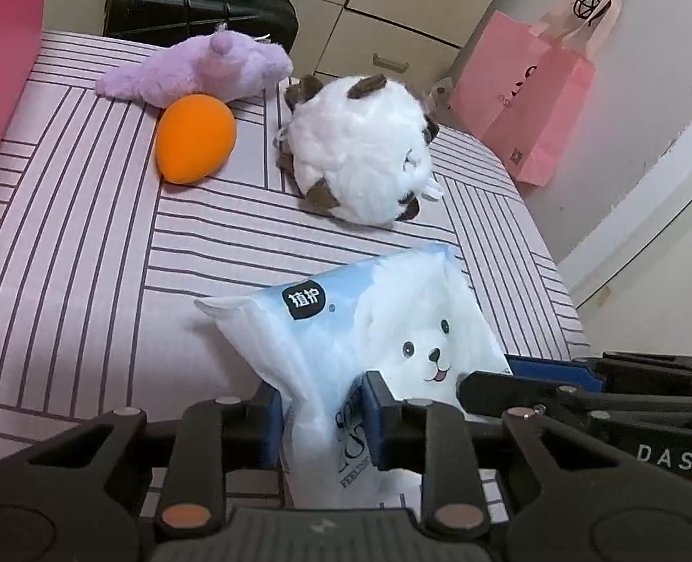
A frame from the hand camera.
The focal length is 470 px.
**Question:** Estimate the camera's range to point (207,327). Roughly is fine.
**Answer:** The depth of point (207,327) is 18 cm.

**Question:** In terms of depth, which comes first from the camera: point (358,70) or point (265,56)?
**Answer:** Looking at point (358,70) and point (265,56), the camera sits closer to point (265,56).

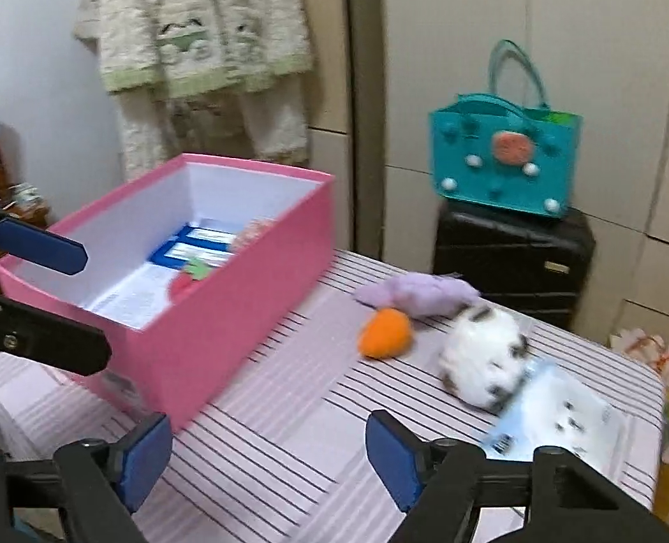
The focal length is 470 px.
**Question:** Estimate the camera's range to point (57,162). Roughly is fine.
**Answer:** The depth of point (57,162) is 144 cm.

**Question:** In terms of depth, which comes first from the camera: point (442,527) or point (14,324)?
**Answer:** Looking at point (442,527) and point (14,324), the camera sits closer to point (442,527).

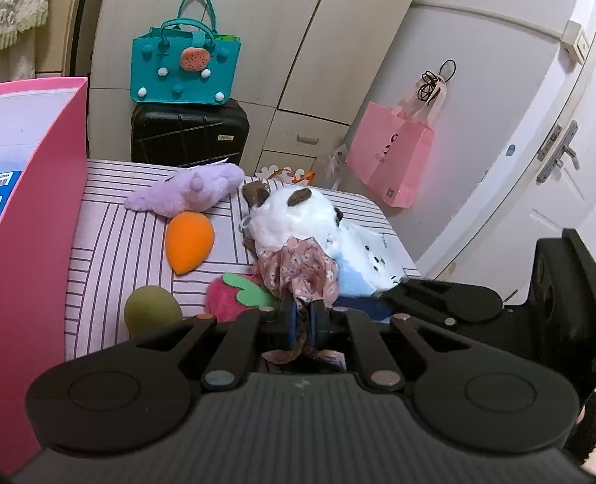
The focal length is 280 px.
**Question:** Estimate the camera's range to point (494,366). Roughly is fine.
**Answer:** The depth of point (494,366) is 6 cm.

**Question:** In terms of depth, which comes first from the camera: point (417,231) or point (80,296)?
**Answer:** Looking at point (417,231) and point (80,296), the camera sits closer to point (80,296).

